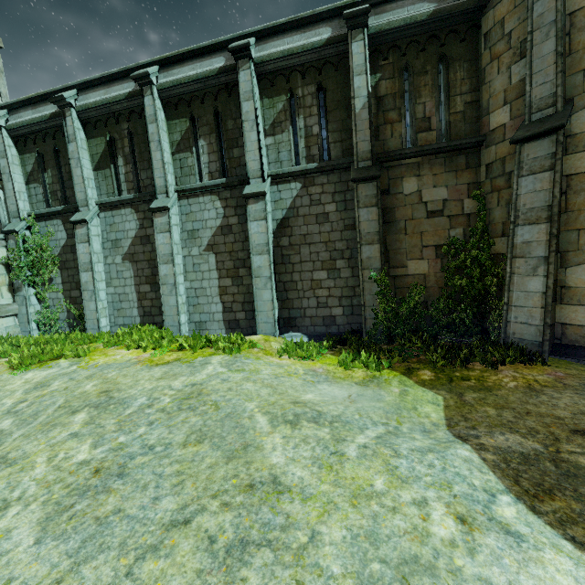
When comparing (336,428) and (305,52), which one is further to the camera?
(305,52)

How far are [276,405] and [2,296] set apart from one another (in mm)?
14280

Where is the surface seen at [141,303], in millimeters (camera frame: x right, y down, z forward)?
(-6097, 424, 11789)

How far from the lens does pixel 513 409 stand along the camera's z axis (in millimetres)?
4949

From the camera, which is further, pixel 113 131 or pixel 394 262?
pixel 113 131

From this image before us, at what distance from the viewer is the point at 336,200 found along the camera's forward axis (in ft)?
31.9

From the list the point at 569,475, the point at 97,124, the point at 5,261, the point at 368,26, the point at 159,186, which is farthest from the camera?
the point at 5,261

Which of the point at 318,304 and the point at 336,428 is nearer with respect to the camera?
the point at 336,428

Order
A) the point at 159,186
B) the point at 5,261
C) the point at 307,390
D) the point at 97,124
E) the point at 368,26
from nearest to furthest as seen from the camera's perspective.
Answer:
the point at 307,390, the point at 368,26, the point at 159,186, the point at 97,124, the point at 5,261

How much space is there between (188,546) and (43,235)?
14795mm

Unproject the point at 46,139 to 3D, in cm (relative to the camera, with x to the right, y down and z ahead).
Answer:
(-1031, -641, 1224)

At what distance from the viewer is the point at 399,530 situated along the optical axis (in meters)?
2.63

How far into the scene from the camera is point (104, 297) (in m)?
12.1

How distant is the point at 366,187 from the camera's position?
354 inches

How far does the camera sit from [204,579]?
2.34 meters

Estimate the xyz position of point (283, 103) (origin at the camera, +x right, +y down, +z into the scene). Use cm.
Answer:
(-29, -632, 980)

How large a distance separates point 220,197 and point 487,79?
887cm

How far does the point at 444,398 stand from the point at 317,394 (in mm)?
2400

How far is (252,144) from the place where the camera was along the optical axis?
9.85 metres

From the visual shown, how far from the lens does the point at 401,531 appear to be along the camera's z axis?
2.62 meters

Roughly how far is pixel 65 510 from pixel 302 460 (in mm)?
2625

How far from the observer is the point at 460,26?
8375mm

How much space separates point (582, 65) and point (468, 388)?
7578 millimetres
